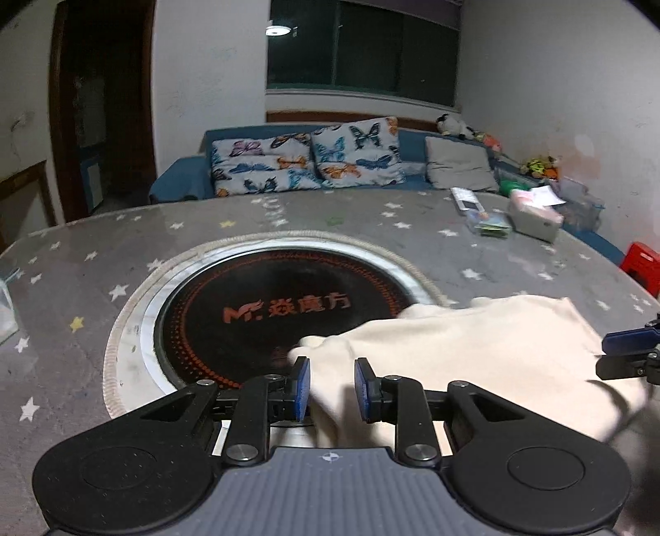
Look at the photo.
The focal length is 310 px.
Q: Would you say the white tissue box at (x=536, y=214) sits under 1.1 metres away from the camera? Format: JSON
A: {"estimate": true}
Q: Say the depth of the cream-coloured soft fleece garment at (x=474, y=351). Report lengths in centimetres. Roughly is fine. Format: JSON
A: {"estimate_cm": 19}
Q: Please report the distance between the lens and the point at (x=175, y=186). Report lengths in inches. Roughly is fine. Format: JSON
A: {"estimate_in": 47}
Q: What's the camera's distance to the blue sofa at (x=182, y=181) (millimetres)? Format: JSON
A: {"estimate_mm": 1222}
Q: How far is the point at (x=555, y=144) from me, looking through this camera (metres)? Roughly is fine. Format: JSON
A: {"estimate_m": 1.77}
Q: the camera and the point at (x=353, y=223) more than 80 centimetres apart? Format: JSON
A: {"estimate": false}
